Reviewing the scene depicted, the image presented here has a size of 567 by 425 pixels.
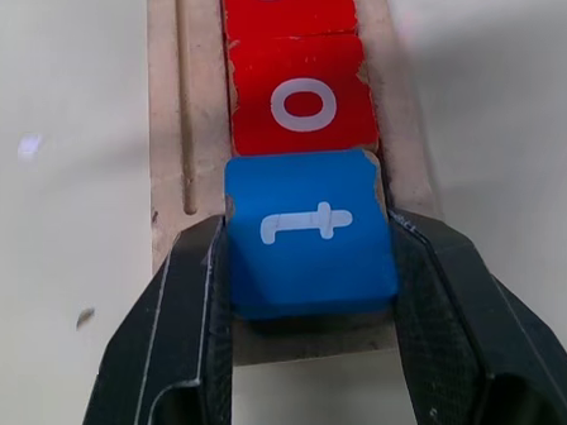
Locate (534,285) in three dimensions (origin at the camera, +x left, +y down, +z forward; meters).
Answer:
(-0.049, 0.014, 0.101)

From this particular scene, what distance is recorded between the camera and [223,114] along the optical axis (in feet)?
0.365

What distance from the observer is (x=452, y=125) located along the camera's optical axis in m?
0.111

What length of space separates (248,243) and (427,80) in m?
0.058

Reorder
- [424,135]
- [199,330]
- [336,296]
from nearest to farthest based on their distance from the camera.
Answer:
[199,330] → [336,296] → [424,135]

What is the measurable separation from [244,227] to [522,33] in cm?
8.3

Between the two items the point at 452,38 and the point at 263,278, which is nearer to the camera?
the point at 263,278

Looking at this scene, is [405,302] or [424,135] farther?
[424,135]

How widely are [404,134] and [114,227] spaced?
66mm

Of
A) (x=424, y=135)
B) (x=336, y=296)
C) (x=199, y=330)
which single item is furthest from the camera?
(x=424, y=135)

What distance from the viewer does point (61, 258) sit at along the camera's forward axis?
10.3 cm

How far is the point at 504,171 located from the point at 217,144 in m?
0.062

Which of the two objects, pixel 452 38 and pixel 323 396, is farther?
pixel 452 38

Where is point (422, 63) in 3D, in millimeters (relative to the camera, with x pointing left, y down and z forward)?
(-32, -34, 116)

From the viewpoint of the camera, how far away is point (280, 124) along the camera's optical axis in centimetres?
10.5

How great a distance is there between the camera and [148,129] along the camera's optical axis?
0.363 ft

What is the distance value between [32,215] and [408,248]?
8.0 centimetres

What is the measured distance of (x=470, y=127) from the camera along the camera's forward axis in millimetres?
111

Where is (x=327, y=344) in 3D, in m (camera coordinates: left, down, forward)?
(-0.008, 0.025, 0.096)

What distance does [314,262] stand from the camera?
8.9cm

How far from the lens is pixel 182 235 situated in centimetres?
8.5

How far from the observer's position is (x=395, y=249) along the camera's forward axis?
0.289 ft

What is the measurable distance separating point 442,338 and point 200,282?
0.034m
